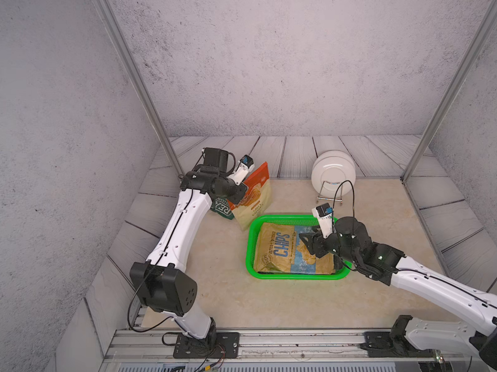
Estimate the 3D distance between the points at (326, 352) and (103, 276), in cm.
72.5
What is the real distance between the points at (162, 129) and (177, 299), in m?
0.828
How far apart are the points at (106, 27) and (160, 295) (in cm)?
83.4
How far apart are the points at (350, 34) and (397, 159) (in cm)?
64.2
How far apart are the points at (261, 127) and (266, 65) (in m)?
0.257
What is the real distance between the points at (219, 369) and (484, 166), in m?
1.068
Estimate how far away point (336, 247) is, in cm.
62.3
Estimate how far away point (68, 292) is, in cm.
59.6
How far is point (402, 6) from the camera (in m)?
0.727
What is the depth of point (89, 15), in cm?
67.8
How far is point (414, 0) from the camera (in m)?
0.719
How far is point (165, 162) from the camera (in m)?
1.118
